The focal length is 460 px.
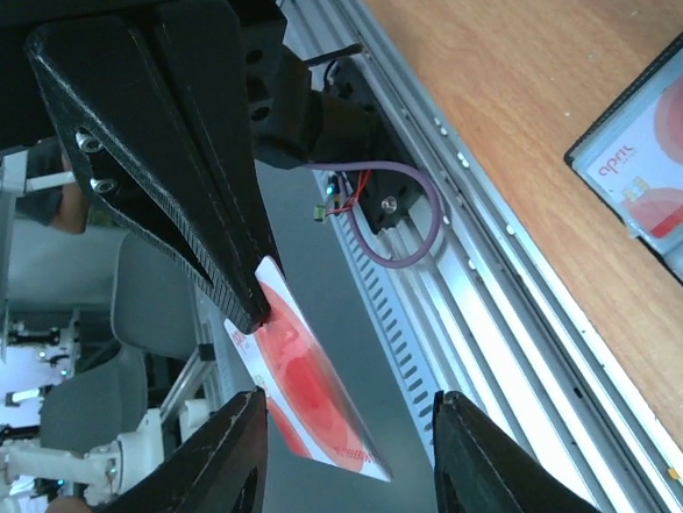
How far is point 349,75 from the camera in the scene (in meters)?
0.46

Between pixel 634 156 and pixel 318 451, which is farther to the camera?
pixel 634 156

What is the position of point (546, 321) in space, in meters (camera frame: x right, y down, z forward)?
(0.131, 0.042, 0.289)

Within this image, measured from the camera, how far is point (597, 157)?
9.75 inches

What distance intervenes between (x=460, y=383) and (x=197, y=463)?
300mm

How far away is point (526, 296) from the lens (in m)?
0.30

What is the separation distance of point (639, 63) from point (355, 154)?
8.96 inches

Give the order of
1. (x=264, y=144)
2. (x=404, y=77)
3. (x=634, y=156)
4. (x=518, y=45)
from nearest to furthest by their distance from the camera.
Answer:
(x=634, y=156)
(x=518, y=45)
(x=264, y=144)
(x=404, y=77)

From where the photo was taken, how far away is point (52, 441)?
4.767 feet

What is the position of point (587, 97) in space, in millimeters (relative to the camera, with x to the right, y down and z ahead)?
(147, -95, 269)

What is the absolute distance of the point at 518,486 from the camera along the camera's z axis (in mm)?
56

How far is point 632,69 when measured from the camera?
24.8 cm

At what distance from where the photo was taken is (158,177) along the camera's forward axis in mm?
103

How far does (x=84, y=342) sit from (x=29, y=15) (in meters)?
3.26

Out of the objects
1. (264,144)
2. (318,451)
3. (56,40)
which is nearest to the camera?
(56,40)

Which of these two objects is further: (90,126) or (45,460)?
(45,460)

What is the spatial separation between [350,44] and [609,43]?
281mm

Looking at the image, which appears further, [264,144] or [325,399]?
[264,144]

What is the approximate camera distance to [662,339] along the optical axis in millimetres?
230

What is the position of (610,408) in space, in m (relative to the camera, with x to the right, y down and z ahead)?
(0.150, 0.085, 0.252)

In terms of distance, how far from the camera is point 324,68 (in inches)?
19.79

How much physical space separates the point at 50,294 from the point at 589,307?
3109mm

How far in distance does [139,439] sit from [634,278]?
90.9 cm
